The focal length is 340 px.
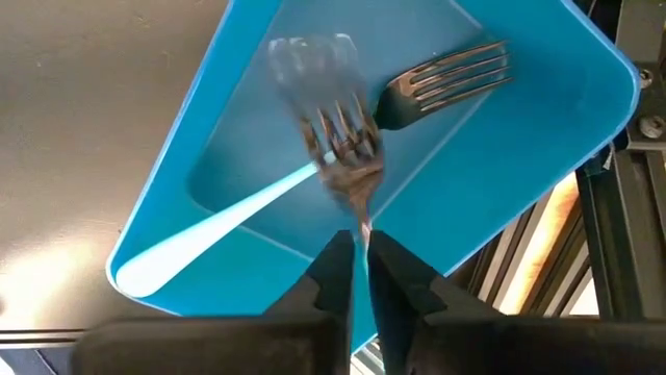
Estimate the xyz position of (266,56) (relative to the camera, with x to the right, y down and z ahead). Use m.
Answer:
(-0.031, -0.061, 0.160)

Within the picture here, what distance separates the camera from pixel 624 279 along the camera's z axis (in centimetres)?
12.4

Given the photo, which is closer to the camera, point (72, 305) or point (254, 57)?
point (254, 57)

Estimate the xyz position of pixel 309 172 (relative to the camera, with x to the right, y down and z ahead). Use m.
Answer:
(-0.010, -0.006, 0.158)

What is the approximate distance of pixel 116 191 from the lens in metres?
0.200

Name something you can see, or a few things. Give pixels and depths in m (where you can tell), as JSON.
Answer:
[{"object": "blurred fork", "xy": [343, 156]}, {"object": "blue tray", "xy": [521, 166], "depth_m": 0.144}, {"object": "light-blue-handled fork", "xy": [218, 225], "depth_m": 0.153}]

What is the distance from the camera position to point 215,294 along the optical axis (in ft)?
0.562

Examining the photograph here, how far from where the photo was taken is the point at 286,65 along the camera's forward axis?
16.1cm

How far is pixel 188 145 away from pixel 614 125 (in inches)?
6.61

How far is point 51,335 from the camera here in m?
0.274

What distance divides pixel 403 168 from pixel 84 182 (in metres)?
0.186

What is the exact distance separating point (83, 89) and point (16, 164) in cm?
6.8

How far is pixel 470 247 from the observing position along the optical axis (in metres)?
0.152

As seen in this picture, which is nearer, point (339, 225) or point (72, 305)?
point (339, 225)

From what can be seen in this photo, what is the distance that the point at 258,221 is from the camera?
0.212 metres

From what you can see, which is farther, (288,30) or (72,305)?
(72,305)

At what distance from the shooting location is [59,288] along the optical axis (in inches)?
9.66

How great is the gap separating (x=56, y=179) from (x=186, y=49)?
116 millimetres
